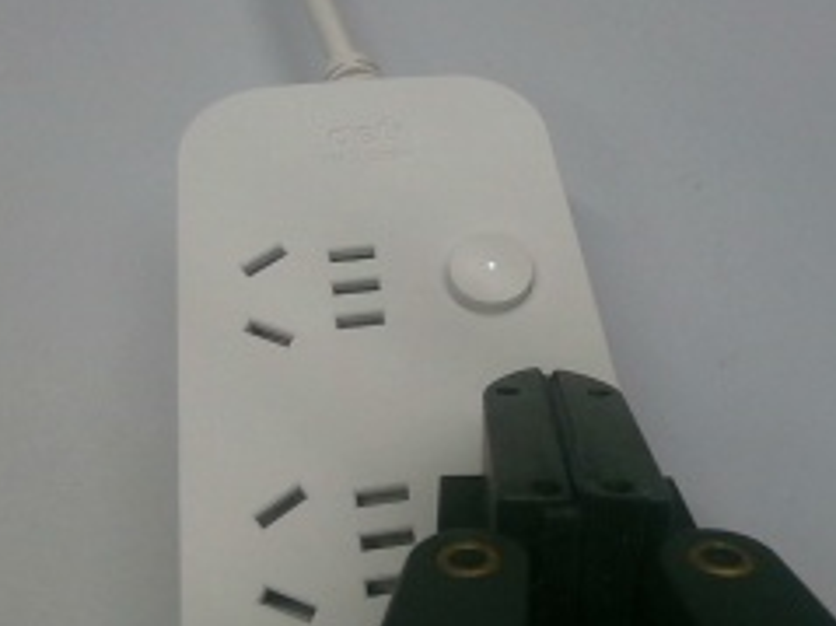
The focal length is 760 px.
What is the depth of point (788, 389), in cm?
15.7
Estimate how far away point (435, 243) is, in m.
0.126
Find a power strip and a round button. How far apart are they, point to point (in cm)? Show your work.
Power strip: at (386, 285), depth ~ 12.2 cm
Round button: at (491, 267), depth ~ 12.3 cm
Gap across the image ~ 1.7 cm
Depth gap = 12.3 - 12.2 = 0.1 cm
Distance = sqrt(gap across the image**2 + depth gap**2) = sqrt(1.7**2 + 0.1**2) = 1.7 cm
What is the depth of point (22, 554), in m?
0.130
